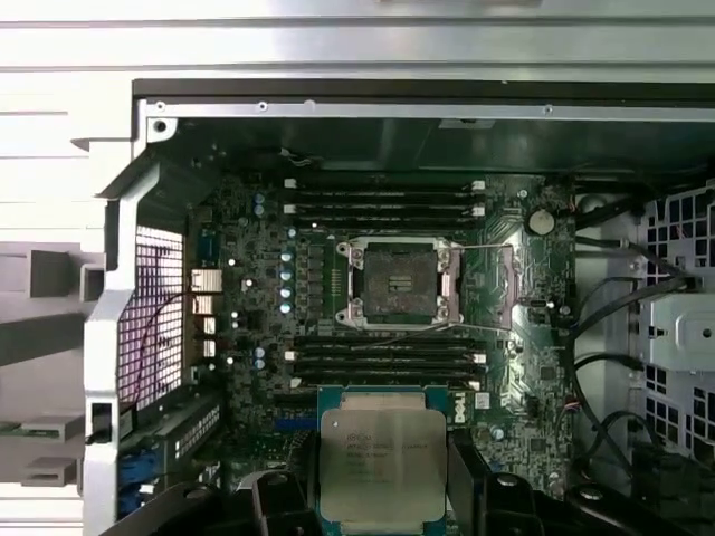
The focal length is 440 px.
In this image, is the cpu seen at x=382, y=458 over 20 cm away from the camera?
no
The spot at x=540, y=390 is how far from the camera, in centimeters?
approx. 36.0 cm
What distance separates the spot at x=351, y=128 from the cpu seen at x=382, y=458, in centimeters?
approx. 17.1 cm
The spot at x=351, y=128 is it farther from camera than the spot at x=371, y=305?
no
